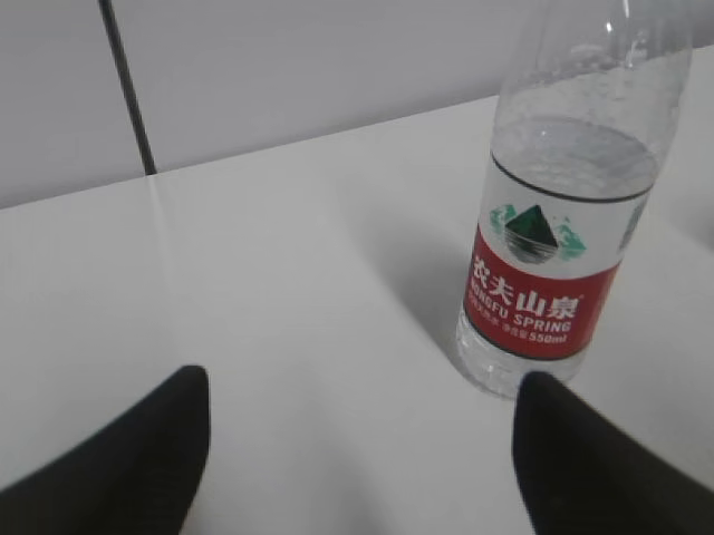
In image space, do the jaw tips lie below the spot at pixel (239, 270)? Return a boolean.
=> True.
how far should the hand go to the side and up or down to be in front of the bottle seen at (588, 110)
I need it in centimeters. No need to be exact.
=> 8 centimeters to the right, then 5 centimeters up.
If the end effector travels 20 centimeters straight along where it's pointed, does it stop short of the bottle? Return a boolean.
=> False
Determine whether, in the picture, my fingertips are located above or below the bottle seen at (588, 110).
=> Below.
